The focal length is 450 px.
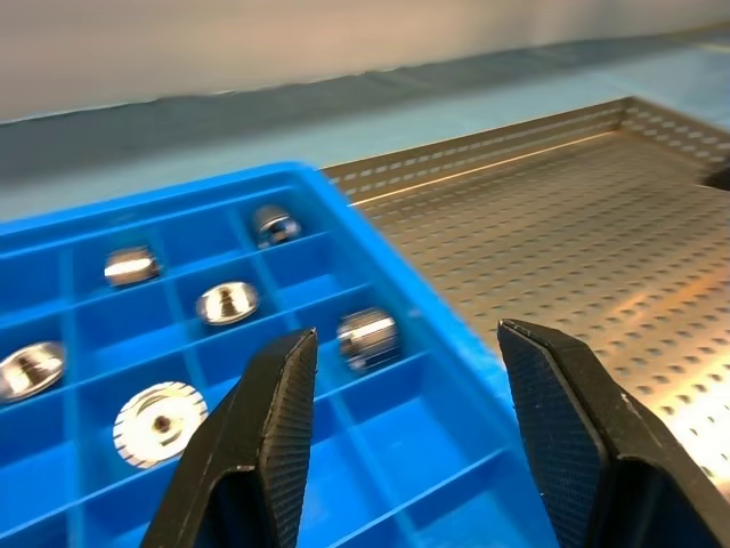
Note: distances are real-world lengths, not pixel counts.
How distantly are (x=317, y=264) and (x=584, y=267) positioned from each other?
8.25 inches

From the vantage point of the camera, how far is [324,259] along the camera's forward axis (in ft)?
1.004

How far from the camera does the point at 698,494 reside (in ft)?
0.185

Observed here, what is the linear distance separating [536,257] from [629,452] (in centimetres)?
31.6

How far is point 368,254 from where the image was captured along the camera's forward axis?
255mm

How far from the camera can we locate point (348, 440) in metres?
0.203

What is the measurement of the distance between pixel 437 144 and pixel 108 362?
33.6cm

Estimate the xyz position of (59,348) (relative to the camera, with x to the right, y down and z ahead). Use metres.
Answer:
(-0.162, 0.038, 0.235)

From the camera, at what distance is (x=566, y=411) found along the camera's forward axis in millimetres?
71

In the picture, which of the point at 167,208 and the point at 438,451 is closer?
the point at 438,451

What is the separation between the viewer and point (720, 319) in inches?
12.17

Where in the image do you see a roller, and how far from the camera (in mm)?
(367, 336), 235 mm

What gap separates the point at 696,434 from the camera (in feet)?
0.802

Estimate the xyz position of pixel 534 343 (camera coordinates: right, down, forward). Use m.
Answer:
(0.033, 0.013, 0.086)

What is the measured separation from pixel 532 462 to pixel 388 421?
15.2cm

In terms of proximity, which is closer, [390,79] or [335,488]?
[335,488]

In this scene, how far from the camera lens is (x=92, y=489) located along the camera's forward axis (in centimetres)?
18.0

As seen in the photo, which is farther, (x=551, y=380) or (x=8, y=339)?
(x=8, y=339)
